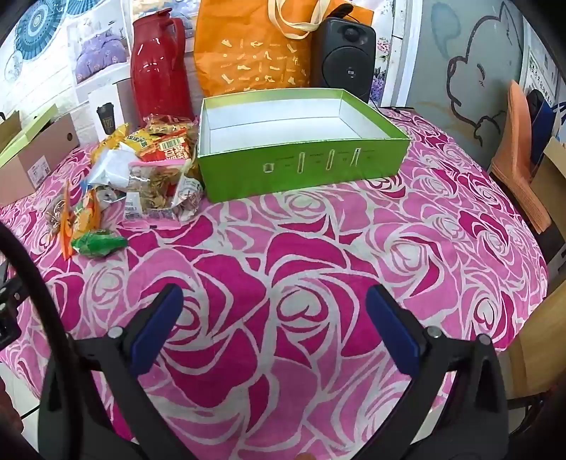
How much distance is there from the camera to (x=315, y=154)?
0.761 ft

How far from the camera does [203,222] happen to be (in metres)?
0.229

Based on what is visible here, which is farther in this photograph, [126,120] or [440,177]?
[126,120]

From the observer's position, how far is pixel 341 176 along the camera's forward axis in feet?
0.887

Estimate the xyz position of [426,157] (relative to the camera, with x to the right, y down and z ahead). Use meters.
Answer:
(0.310, -0.132, 0.344)

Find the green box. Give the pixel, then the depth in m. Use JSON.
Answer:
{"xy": [300, 166], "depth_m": 0.242}

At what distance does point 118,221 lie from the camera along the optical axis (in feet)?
0.742

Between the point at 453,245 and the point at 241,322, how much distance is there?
25.0cm

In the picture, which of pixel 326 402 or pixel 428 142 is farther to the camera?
pixel 428 142

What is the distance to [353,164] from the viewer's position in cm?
25.7

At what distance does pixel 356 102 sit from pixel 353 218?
252mm

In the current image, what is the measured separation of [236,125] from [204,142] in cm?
15.6

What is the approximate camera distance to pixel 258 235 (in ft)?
0.713

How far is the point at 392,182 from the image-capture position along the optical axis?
282mm

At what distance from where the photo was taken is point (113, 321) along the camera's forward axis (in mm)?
142

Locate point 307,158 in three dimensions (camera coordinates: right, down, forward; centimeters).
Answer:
(3.8, -7.2, 23.5)

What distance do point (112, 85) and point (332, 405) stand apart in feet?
2.095

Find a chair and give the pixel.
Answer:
(520,155)

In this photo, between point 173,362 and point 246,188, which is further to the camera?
point 246,188
